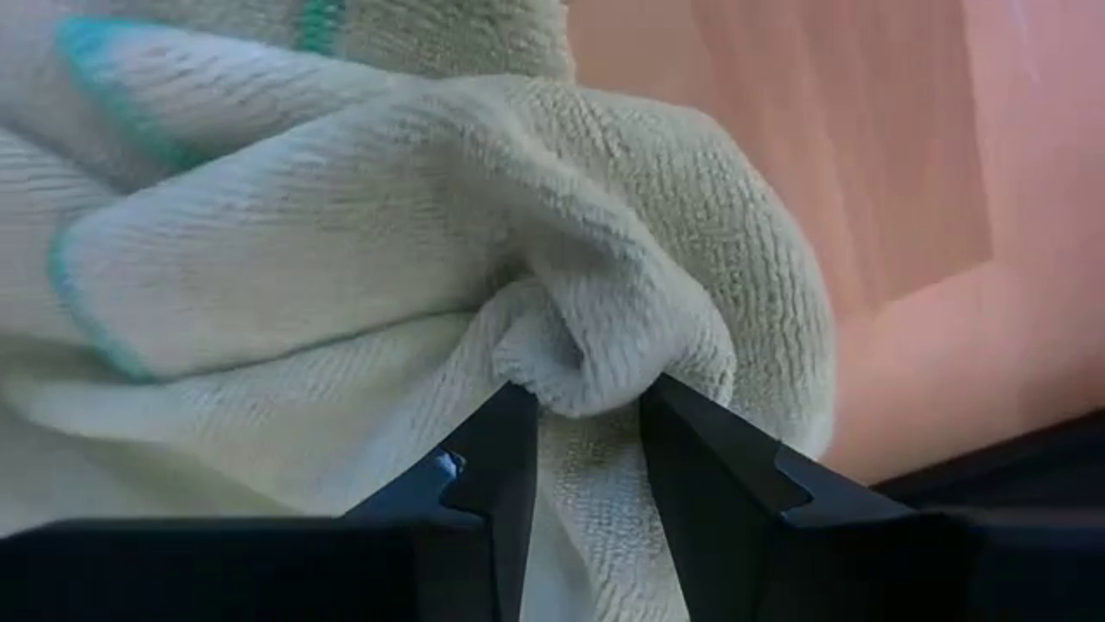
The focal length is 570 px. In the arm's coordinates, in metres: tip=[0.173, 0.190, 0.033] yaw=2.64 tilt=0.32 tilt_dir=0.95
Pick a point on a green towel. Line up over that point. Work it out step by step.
Green towel: pixel (579, 353)
Where the gripper would land: (604, 405)
Gap right in the picture ≈ -0.005 m
Gap up in the picture ≈ 0.014 m
Picture right, in the arm's axes = (cos(yaw), sin(yaw)) = (cos(2.64), sin(2.64)) = (-0.877, 0.481)
Picture up, in the arm's axes = (-sin(yaw), cos(yaw)) = (-0.481, -0.877)
Move = gap right * picture right + gap up * picture up = -0.005 * (-0.877, 0.481) + 0.014 * (-0.481, -0.877) = (-0.002, -0.015) m
Target = tip + move = (0.173, 0.190) + (-0.002, -0.015) = (0.171, 0.175) m
Length of the move = sqrt((-0.002)^2 + (-0.015)^2) = 0.015 m
Lined up before the move (within 0.02 m)? 0.015 < 0.02, so yes
